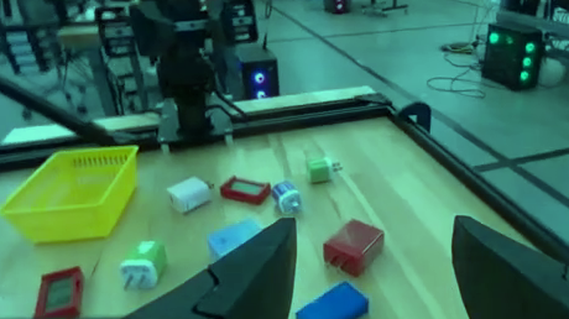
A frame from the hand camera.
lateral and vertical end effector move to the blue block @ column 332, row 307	Left: 2cm, down: 20cm
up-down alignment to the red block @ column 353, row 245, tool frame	Down: 17cm
